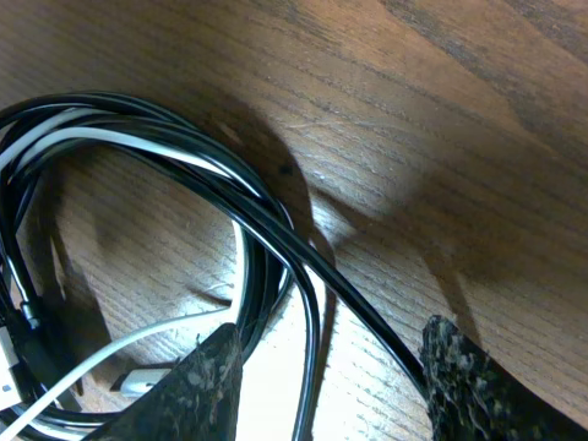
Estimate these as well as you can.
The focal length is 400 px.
- Which is further into the scene, the surface at <189, 222> or the surface at <515, 241>?
- Comparing the surface at <515, 241> and the surface at <189, 222>, the more distant object is the surface at <189, 222>.
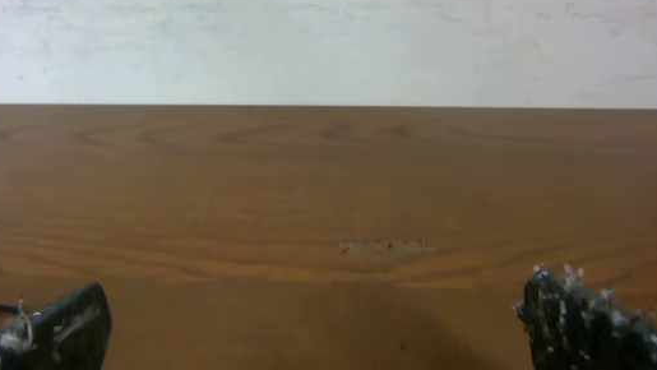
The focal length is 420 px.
- Which is further into the scene, the surface at <160, 97> or the surface at <403, 181>?
- Comparing the surface at <403, 181> and the surface at <160, 97>, the more distant object is the surface at <160, 97>.
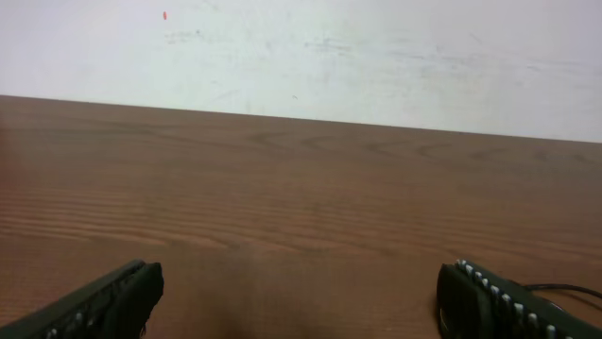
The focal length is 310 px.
- Which is further into the scene, the surface at <405, 296> or the surface at <397, 247>?
- Comparing the surface at <397, 247> and the surface at <405, 296>, the more distant object is the surface at <397, 247>.
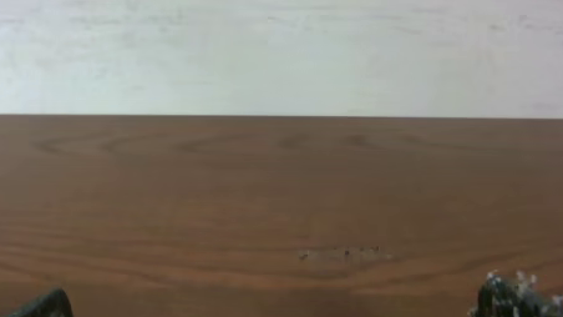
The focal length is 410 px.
- Which is further into the scene, the surface at <330, 144> or the surface at <481, 186>?
- Comparing the surface at <481, 186> and the surface at <330, 144>, the more distant object is the surface at <330, 144>.
